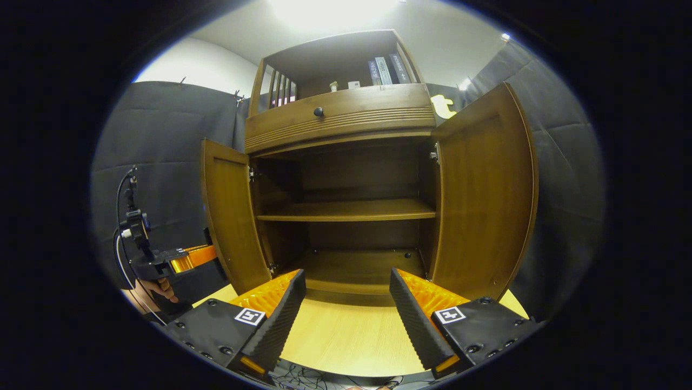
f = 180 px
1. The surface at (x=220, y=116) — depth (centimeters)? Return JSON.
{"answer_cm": 98.2}
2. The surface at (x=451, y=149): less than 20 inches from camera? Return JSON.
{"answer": true}
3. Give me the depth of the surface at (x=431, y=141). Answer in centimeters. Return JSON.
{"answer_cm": 39.0}
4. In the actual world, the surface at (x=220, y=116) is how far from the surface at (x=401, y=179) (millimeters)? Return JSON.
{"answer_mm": 1469}
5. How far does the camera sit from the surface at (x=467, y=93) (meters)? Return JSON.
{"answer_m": 0.872}
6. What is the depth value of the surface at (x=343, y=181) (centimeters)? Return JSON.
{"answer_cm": 82.1}
